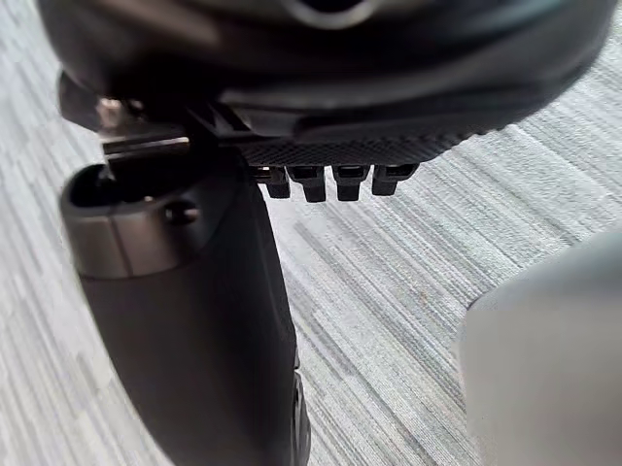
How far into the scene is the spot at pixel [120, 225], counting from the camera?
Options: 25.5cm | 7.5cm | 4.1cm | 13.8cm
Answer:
4.1cm
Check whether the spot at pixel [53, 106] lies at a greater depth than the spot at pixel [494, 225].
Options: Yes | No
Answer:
Yes
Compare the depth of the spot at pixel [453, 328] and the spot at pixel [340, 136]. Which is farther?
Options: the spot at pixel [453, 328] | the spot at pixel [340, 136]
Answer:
the spot at pixel [453, 328]
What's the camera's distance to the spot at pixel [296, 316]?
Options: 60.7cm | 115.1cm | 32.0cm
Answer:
60.7cm
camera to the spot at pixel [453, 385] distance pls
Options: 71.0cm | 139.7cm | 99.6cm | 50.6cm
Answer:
50.6cm
